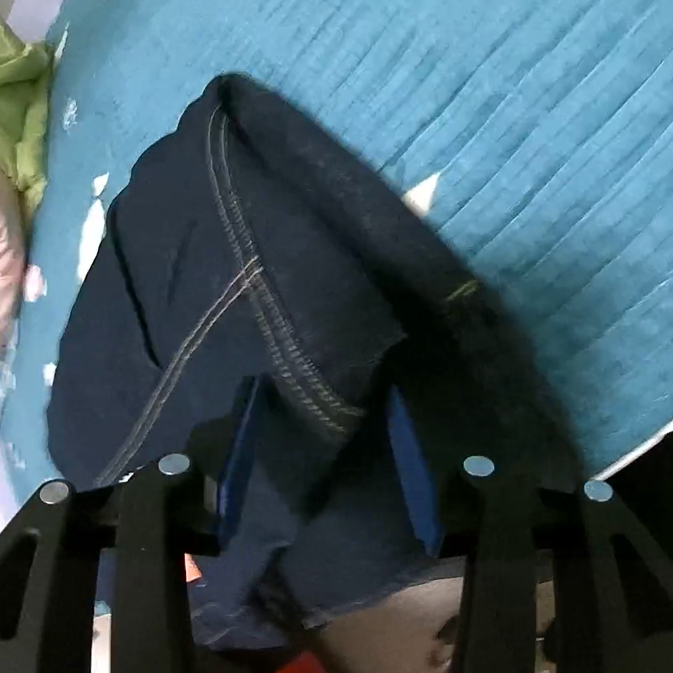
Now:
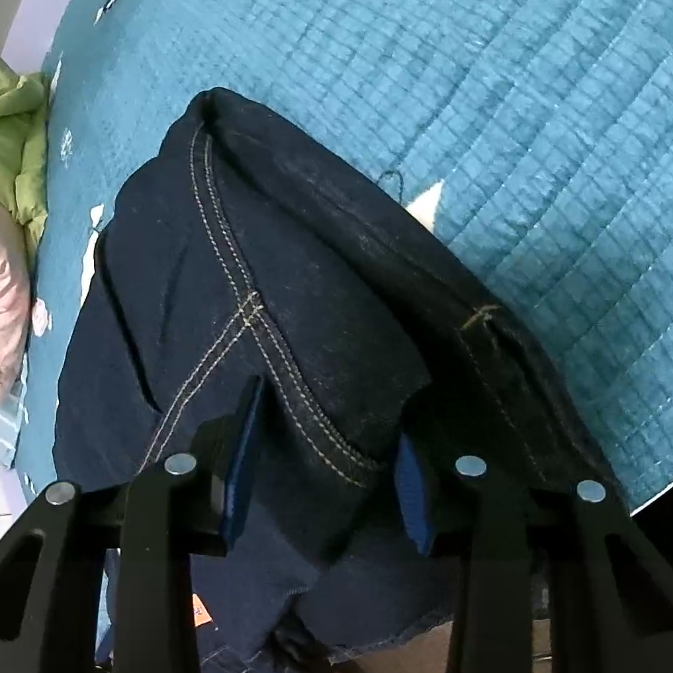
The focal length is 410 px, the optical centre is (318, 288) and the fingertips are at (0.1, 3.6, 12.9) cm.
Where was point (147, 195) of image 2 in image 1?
[162, 168]
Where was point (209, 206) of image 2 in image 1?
[221, 180]
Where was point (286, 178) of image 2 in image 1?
[296, 159]
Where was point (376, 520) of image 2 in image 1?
[357, 471]
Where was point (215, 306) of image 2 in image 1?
[219, 270]
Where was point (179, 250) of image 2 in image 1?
[190, 220]
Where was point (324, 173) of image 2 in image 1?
[331, 157]
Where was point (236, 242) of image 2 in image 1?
[243, 213]
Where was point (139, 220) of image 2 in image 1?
[152, 191]
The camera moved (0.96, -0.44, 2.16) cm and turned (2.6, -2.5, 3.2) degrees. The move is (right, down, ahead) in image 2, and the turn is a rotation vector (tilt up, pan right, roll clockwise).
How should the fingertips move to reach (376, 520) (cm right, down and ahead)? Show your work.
Same point in image 1: (357, 471)
Lens distortion: too large to triangulate
Estimated depth ≈ 12.3 cm
Right of the camera ≈ 2.0 cm
Down from the camera ≈ 7.9 cm
Offset = (right, down, depth) − fingertips = (2.0, 7.9, 12.3) − (0.1, 3.6, 12.9) = (1.9, 4.3, -0.6) cm
Would closing now pinch that exact spot? no
